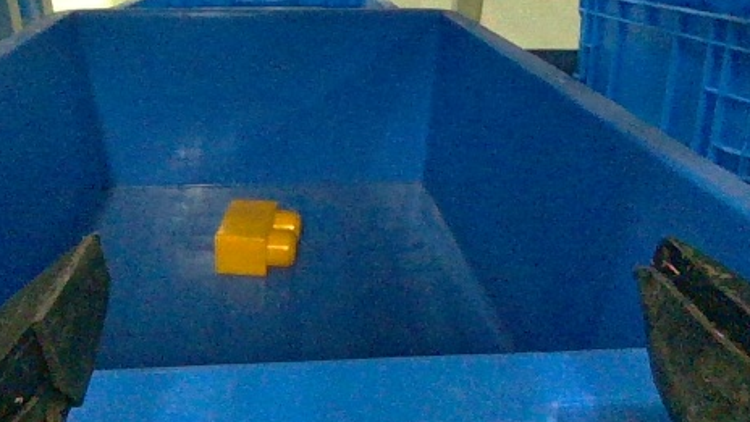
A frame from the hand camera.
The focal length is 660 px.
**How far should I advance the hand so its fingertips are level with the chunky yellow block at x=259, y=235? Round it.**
Approximately 30 cm.

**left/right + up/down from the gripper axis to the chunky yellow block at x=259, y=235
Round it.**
Shift 4 cm to the left and 25 cm down.

